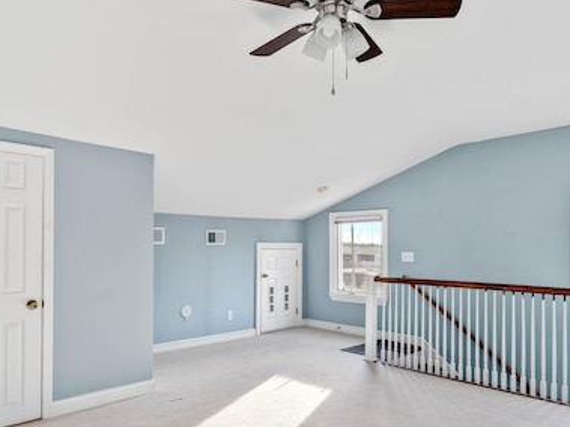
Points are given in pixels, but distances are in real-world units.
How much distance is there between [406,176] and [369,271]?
1599 mm

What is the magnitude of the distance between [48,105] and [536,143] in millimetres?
5069

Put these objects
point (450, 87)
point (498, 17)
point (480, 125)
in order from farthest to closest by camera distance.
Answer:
point (480, 125)
point (450, 87)
point (498, 17)

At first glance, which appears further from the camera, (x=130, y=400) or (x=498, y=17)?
(x=130, y=400)

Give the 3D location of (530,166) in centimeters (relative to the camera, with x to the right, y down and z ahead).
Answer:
(292, -55, 516)

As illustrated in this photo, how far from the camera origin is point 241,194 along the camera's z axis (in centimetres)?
574

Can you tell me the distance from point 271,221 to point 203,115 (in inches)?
137

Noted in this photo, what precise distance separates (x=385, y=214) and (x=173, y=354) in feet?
11.9

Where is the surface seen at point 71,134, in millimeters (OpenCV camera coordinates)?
(-1789, -651, 3702)

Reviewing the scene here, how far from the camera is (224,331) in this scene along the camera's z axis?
6.32 metres

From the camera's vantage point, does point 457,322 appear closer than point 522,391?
No

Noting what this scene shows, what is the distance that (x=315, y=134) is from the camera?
4.60 metres

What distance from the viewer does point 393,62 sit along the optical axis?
3.44 meters

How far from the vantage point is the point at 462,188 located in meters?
5.76

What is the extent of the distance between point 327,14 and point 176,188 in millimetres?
3358

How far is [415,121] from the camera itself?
4.75 metres

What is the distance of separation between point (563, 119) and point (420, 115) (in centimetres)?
161

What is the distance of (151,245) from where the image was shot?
4254 millimetres

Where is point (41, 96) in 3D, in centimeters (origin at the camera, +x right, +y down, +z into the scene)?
(-174, -82, 318)

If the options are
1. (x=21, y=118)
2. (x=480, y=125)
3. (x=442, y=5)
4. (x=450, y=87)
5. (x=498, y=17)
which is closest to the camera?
(x=442, y=5)

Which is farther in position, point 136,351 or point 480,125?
point 480,125

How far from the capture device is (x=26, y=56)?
9.16 feet

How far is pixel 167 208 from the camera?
18.7ft
